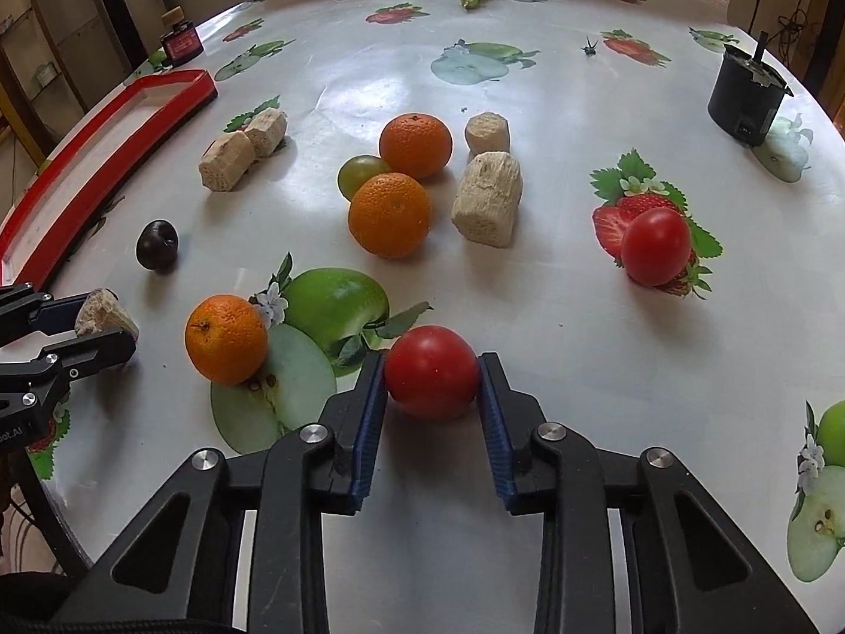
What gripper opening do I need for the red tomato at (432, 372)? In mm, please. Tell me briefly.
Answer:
The red tomato at (432, 372) is approximately 29 mm in width.
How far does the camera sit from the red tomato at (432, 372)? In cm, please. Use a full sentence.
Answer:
Along the camera's viewing axis, the red tomato at (432, 372) is 10.2 cm out.
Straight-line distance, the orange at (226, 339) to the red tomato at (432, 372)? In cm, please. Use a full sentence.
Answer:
The real-world distance between the orange at (226, 339) and the red tomato at (432, 372) is approximately 7.6 cm.
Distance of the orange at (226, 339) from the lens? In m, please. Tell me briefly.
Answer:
The depth of the orange at (226, 339) is 0.117 m.
